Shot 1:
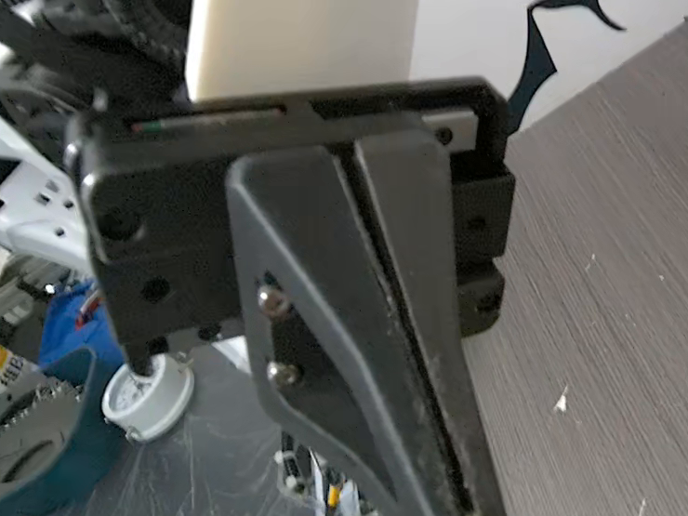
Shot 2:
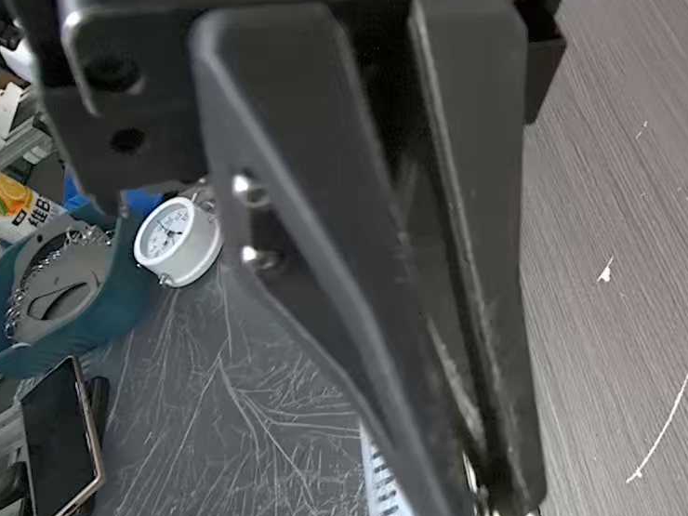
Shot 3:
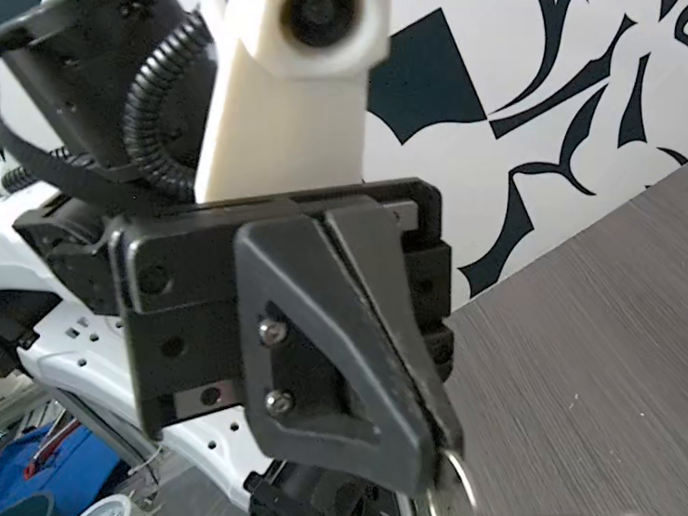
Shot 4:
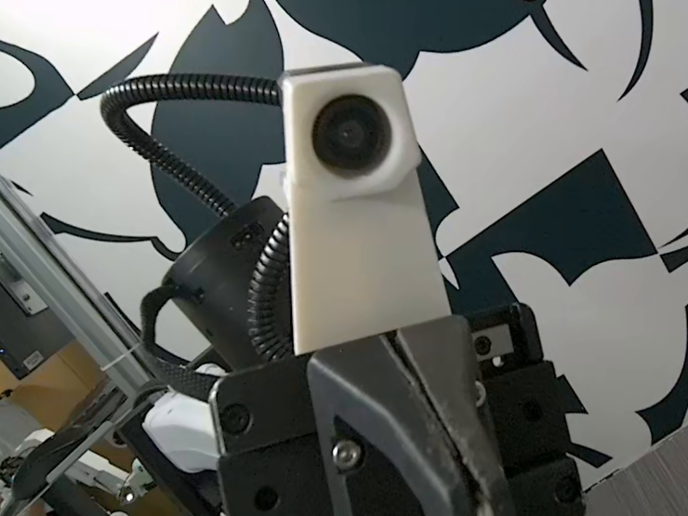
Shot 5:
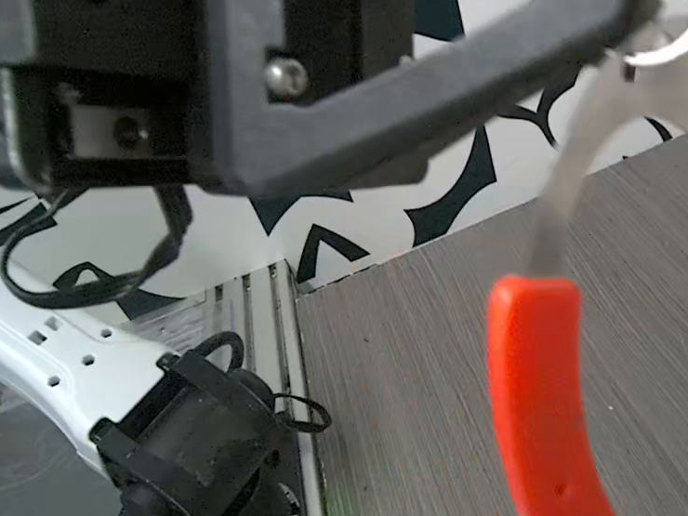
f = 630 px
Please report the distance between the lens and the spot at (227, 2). 12.1 cm.
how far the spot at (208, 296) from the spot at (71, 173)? 60.8 cm.
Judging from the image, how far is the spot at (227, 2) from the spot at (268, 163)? 2.8 cm.
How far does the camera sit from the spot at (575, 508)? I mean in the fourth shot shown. 17.9 cm.
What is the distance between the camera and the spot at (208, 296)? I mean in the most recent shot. 72.7 cm.
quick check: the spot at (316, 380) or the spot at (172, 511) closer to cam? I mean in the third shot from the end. The spot at (316, 380).
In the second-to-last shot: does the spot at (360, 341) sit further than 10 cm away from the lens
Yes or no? Yes.
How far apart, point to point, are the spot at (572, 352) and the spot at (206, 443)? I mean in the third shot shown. 34.0 cm.
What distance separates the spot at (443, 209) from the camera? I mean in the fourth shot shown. 67.9 cm.
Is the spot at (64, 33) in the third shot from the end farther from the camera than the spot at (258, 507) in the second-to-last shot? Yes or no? Yes.
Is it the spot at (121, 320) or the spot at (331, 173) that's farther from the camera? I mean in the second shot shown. The spot at (121, 320).
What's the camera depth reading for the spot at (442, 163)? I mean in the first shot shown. 13.3 cm.
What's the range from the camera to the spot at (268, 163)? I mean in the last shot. 12.3 cm.
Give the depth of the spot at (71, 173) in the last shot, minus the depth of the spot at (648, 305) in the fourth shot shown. -54.5 cm.
